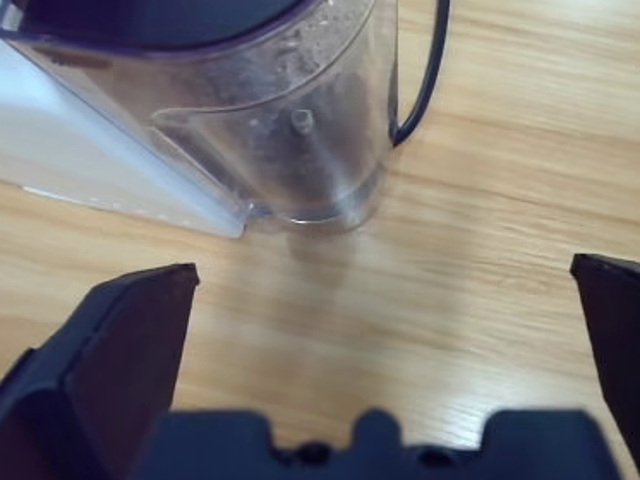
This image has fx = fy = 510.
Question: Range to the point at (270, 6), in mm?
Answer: That's 105 mm.

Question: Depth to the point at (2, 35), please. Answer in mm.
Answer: Somewhere near 114 mm.

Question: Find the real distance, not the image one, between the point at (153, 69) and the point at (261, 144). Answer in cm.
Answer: Estimated: 4.5 cm.

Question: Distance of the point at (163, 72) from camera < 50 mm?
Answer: No

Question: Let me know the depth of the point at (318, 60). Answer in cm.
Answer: That's 12.1 cm.

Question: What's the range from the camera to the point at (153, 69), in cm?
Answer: 11.2 cm.

